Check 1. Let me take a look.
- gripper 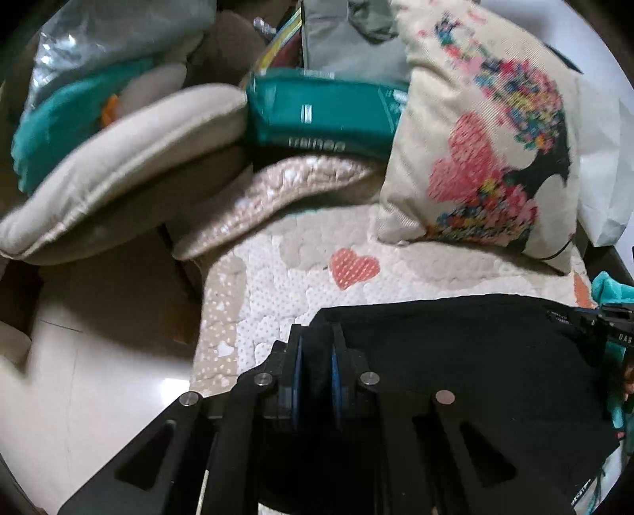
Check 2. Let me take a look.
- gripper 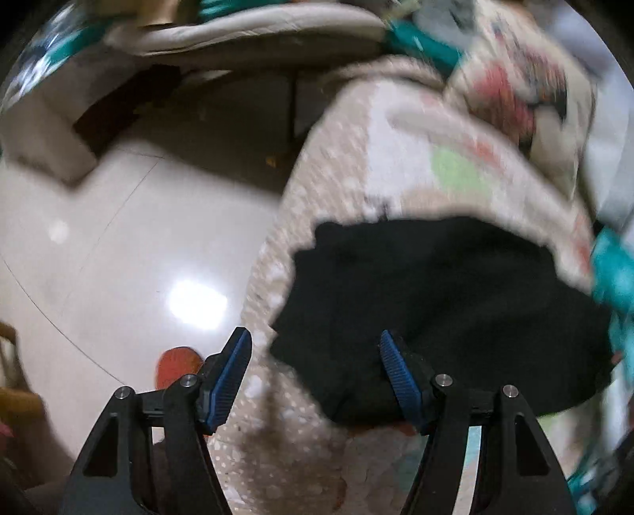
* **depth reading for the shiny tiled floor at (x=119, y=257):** 45.5 centimetres
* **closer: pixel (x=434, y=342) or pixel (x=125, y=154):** Pixel (x=434, y=342)
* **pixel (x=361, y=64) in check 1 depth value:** 34.1 centimetres
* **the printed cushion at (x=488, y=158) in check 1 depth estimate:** 16.5 centimetres
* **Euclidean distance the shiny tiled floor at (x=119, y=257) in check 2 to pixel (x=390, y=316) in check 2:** 61.6 centimetres
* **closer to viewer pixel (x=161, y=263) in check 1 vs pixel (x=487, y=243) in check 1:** Pixel (x=487, y=243) in check 1
